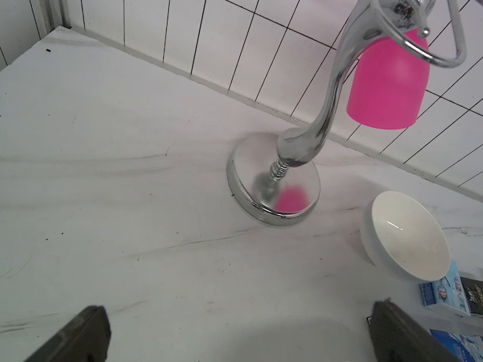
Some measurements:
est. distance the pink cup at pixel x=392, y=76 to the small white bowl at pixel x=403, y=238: 24.3cm
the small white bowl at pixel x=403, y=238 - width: 12.3cm
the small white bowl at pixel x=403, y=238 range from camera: 41.2cm
